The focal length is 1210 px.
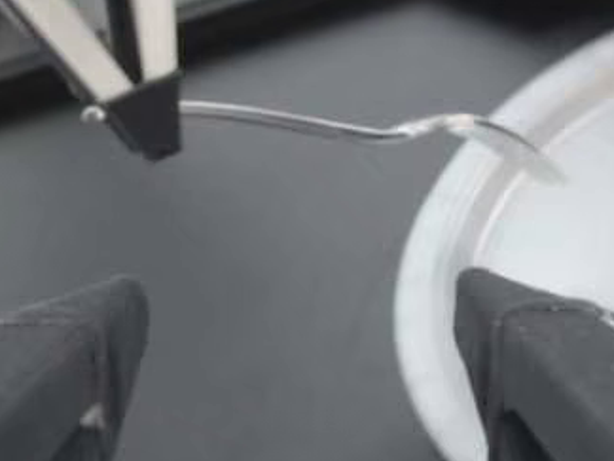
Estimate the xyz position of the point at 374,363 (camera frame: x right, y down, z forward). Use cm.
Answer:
(2.6, 5.1, 46.6)

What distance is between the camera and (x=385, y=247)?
1.641 feet

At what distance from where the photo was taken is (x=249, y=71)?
61.2 cm

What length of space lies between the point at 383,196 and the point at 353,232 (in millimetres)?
21

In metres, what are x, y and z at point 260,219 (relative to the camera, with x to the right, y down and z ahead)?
(-0.021, -0.005, 0.541)

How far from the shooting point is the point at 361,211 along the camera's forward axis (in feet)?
1.704

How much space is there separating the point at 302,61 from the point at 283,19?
0.039 metres

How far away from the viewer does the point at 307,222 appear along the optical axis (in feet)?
1.734

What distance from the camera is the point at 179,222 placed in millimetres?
562

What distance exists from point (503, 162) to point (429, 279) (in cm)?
6.4

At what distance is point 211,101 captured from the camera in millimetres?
609

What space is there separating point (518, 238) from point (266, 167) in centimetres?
14.0

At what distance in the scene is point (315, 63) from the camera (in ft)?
1.948

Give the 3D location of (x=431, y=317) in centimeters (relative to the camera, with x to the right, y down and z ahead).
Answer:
(4.6, 3.3, 45.3)

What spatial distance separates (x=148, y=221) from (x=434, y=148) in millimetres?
141

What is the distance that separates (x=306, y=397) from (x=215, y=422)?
39 millimetres

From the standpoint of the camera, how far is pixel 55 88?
0.673m

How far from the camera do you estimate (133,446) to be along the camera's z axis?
0.488 meters
